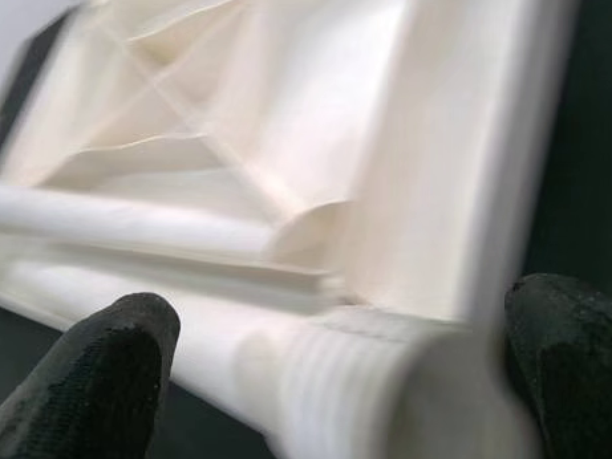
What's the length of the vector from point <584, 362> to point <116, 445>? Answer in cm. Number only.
6.4
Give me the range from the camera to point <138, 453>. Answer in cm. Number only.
7.8
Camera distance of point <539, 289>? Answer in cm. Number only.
8.9
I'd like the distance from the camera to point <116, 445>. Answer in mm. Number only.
70
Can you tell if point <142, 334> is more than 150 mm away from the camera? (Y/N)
N
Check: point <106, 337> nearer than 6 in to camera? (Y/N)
Y
